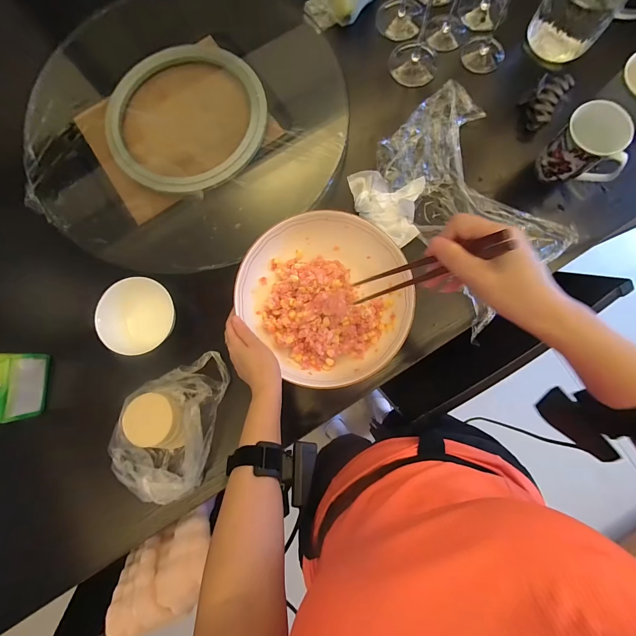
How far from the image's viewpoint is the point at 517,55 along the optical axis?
2.028 ft

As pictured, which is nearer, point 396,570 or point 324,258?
point 396,570

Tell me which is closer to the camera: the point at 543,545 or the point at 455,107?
the point at 543,545

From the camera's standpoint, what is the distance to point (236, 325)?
0.431 metres

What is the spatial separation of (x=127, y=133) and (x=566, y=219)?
81.2 cm

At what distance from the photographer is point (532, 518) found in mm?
193

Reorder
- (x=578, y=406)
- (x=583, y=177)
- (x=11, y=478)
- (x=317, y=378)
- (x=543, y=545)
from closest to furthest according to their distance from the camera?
1. (x=543, y=545)
2. (x=578, y=406)
3. (x=317, y=378)
4. (x=583, y=177)
5. (x=11, y=478)

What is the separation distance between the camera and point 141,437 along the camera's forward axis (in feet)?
1.493

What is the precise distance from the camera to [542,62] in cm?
59.7

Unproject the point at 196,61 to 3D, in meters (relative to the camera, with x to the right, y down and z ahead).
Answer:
(-0.235, -0.494, 0.590)

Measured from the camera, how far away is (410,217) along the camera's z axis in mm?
529

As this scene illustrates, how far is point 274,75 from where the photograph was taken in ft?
2.279

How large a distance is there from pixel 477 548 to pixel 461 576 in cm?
1.9

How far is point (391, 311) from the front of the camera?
0.482m

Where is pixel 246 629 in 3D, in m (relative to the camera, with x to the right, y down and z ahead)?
(-0.054, 0.235, 0.231)

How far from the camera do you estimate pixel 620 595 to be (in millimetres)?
151

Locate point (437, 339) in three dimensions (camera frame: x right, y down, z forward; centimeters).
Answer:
(19.9, 3.6, 51.1)

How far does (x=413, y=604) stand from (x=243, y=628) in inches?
5.72

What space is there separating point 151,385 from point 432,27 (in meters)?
0.887

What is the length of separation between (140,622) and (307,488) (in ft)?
1.150

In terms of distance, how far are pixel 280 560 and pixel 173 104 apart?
0.741m

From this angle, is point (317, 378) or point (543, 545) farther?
point (317, 378)

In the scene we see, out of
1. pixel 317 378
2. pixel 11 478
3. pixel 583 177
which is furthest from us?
pixel 11 478
